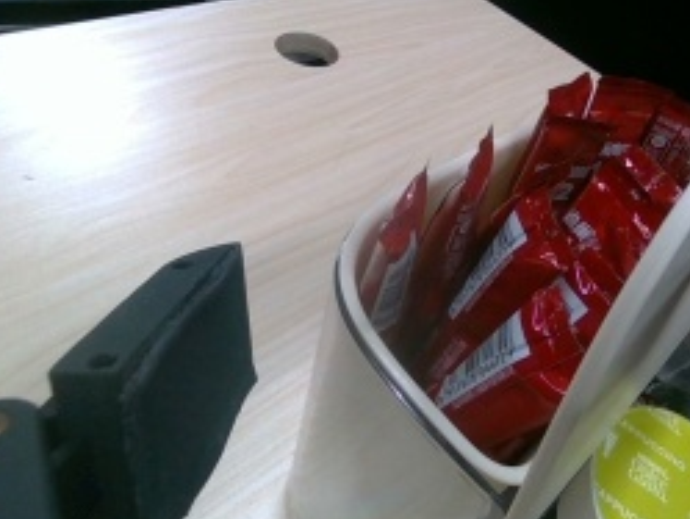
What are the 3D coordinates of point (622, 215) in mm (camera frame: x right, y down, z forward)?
(81, -13, 167)

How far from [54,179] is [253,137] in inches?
4.47

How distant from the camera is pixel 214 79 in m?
0.418

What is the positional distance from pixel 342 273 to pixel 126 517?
7.9 cm

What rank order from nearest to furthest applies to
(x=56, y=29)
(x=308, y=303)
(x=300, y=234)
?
1. (x=308, y=303)
2. (x=300, y=234)
3. (x=56, y=29)

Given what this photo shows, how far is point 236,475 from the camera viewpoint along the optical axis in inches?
9.68

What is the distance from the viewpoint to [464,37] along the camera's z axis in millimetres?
538

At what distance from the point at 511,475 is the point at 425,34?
47.7 centimetres

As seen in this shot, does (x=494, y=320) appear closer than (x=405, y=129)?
Yes

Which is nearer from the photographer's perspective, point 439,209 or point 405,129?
point 439,209

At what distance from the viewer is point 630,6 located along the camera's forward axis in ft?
2.951

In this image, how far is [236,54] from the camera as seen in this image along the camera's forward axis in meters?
0.442

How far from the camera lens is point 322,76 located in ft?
1.466

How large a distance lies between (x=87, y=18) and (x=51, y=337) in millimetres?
824

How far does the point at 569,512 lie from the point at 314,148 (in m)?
0.286

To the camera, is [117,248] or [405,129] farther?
[405,129]

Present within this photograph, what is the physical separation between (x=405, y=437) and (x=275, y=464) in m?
0.135

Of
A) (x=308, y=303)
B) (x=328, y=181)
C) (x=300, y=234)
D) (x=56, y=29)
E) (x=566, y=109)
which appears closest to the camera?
(x=566, y=109)

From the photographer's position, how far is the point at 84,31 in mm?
422

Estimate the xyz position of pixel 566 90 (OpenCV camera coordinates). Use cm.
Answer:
(7.0, -5.3, 18.2)

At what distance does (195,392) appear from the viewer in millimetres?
85

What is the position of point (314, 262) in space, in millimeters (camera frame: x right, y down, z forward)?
(-15, 1, 326)

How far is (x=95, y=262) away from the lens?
0.301m
